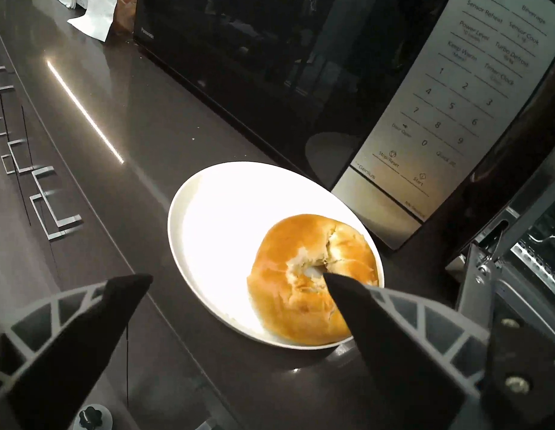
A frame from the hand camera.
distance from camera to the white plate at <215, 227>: 24 centimetres
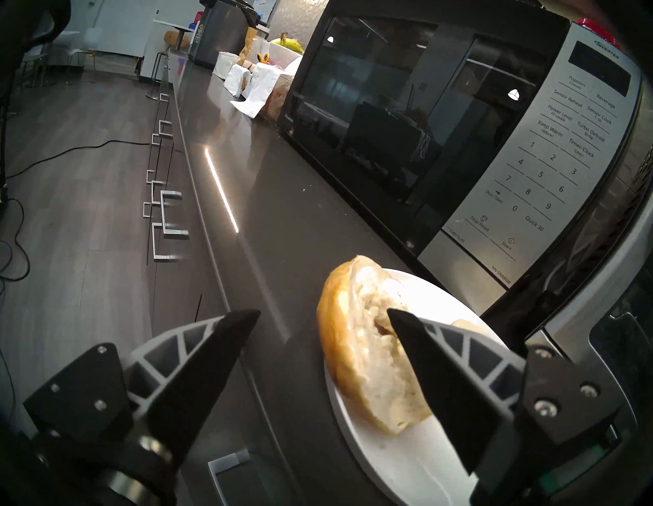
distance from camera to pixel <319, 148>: 40 centimetres
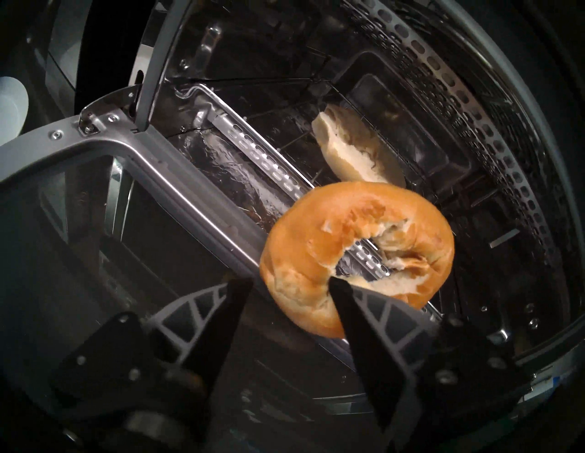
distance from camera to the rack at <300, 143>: 30 centimetres
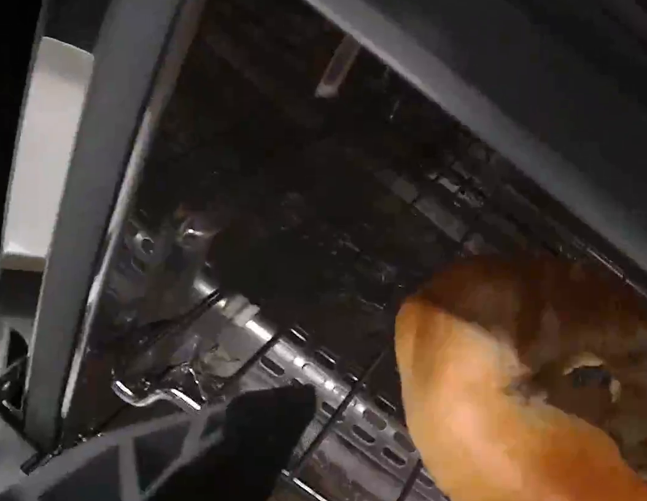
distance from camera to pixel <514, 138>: 8 centimetres
